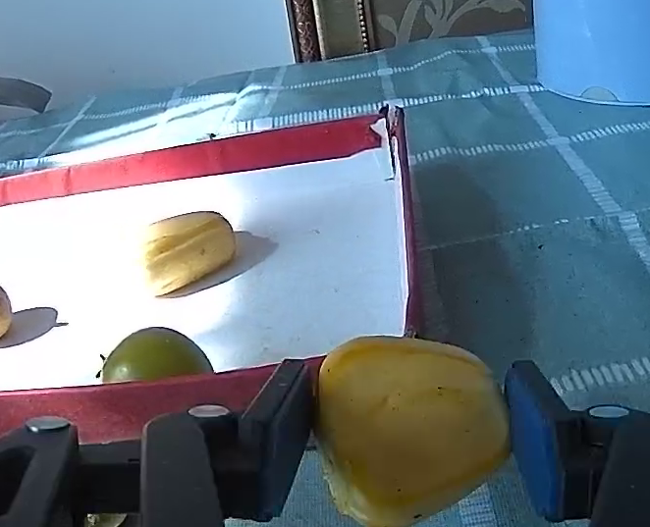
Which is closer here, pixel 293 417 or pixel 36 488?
pixel 36 488

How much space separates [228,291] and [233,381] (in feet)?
0.364

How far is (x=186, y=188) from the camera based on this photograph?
14.93 inches

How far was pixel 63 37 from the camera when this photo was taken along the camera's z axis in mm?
770

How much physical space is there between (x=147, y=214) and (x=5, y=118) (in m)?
0.391

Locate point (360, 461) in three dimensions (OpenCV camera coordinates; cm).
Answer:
(0.6, 3.4, 12.3)

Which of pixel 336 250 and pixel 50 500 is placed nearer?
pixel 50 500

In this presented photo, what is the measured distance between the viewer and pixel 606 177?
0.347 metres

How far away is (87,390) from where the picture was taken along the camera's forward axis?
20.6 centimetres

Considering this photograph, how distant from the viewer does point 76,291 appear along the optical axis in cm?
32.6

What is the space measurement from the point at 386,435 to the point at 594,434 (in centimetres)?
3.9

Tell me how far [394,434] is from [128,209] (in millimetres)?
287

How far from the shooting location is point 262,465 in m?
0.099

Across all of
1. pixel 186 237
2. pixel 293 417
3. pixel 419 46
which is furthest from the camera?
pixel 419 46

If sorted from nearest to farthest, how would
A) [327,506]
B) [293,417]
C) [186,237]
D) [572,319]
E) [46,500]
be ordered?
[46,500]
[293,417]
[327,506]
[572,319]
[186,237]

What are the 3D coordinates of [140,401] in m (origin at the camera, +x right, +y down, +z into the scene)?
(-0.054, 0.040, 0.206)

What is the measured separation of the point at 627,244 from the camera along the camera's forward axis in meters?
0.285

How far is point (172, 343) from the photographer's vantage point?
22.3 centimetres

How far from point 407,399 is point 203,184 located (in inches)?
10.84

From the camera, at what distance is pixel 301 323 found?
0.278m

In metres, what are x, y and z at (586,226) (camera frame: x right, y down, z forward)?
(0.113, -0.015, 0.303)
